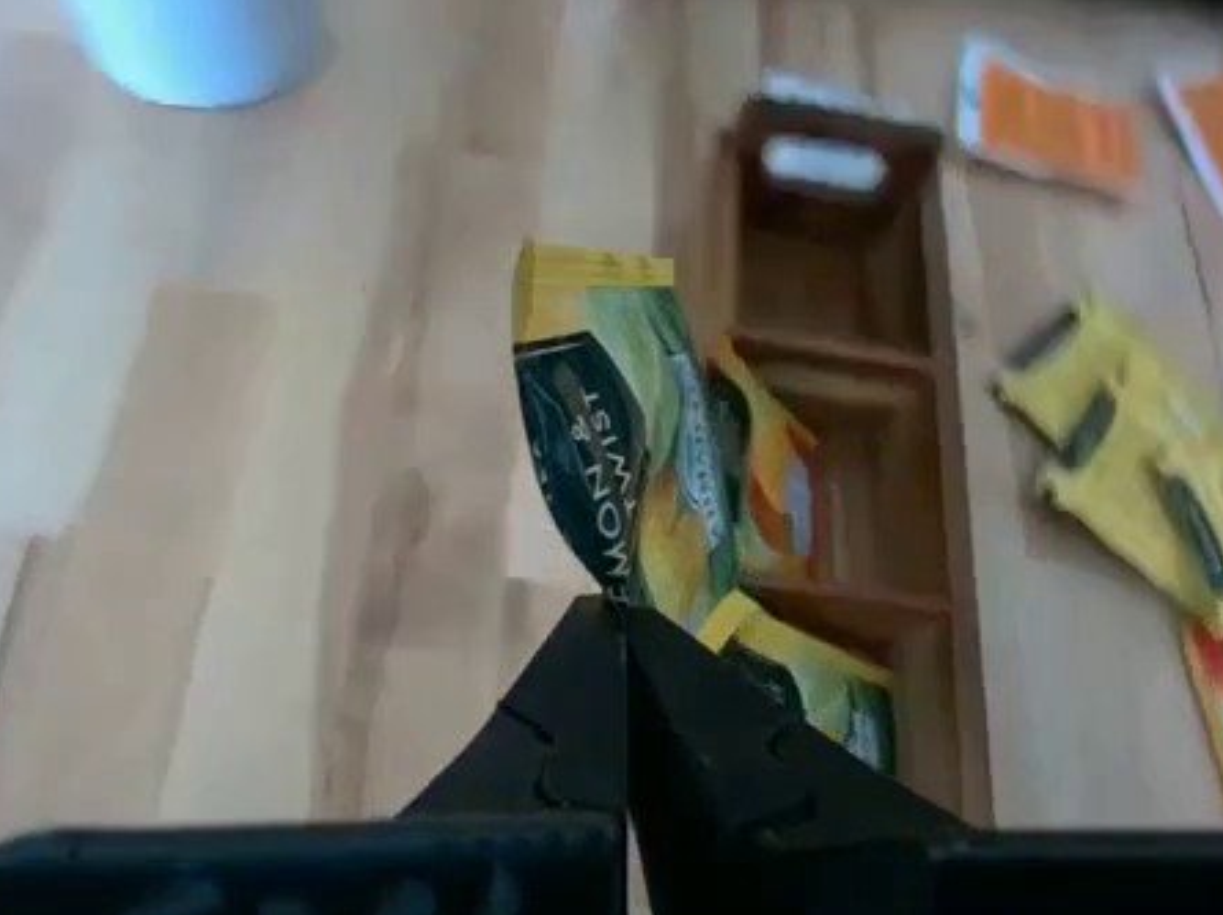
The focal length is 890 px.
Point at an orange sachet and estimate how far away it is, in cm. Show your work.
Position in the image: (1064, 136)
Opposite edges: (959, 87), (1138, 171)
Span in pixels = √((1138 - 959)² + (171 - 87)²) = 198 px
Physical span ≈ 8.5 cm
Distance = focal length × physical span / span in pixels = 890 × 8.5 / 198 = 38.2 cm
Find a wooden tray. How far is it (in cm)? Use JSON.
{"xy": [875, 311], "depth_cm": 33.8}
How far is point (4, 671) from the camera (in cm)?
25.6
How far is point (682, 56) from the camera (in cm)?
39.0
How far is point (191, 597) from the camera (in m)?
0.270
